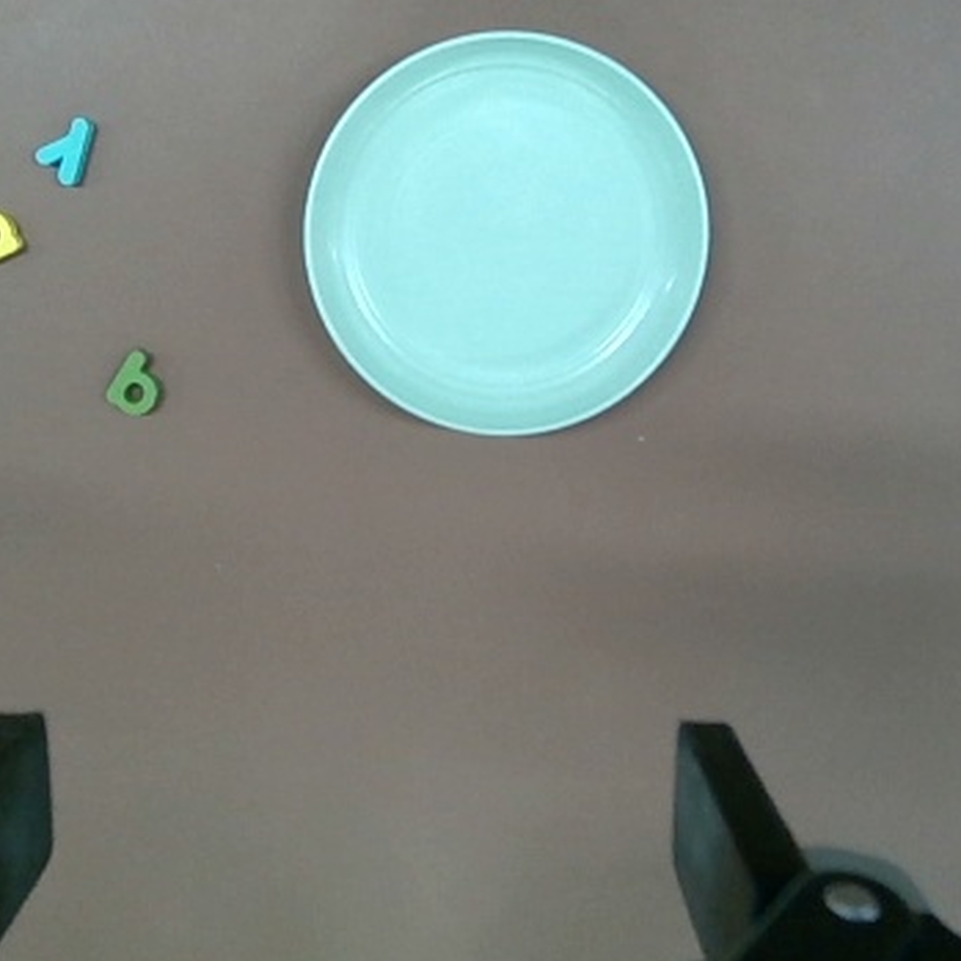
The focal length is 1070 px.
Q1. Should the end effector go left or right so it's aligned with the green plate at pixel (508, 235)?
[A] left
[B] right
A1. B

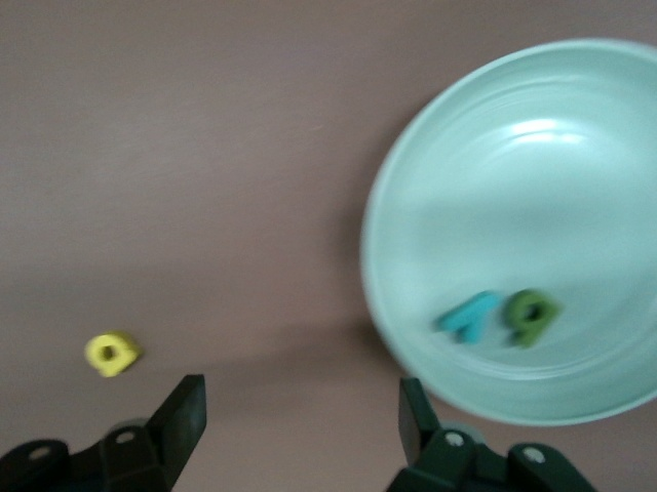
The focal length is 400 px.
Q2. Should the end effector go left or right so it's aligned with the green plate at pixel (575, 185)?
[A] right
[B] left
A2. A

